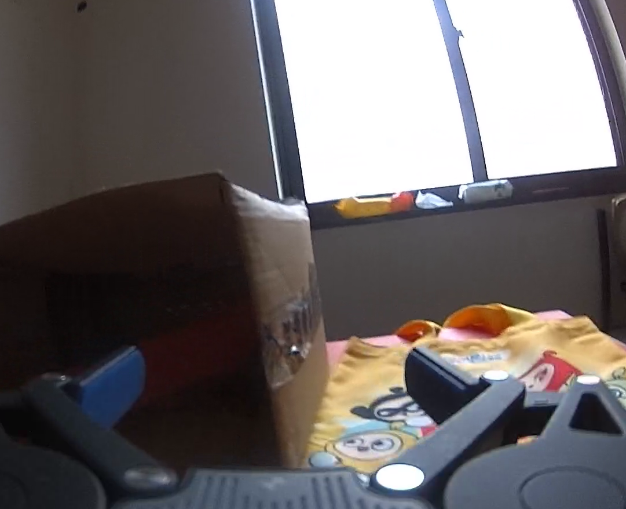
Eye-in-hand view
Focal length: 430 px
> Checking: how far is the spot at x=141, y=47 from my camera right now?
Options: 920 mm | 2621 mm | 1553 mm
1553 mm
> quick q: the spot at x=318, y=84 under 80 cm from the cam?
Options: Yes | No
No
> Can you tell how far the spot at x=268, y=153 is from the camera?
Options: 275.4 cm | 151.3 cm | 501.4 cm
151.3 cm
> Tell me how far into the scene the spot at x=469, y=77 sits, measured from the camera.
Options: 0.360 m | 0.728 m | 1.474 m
1.474 m
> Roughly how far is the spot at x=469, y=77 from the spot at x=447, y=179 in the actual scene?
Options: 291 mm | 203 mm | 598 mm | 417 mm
417 mm
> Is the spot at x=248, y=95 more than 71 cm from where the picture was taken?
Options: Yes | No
Yes
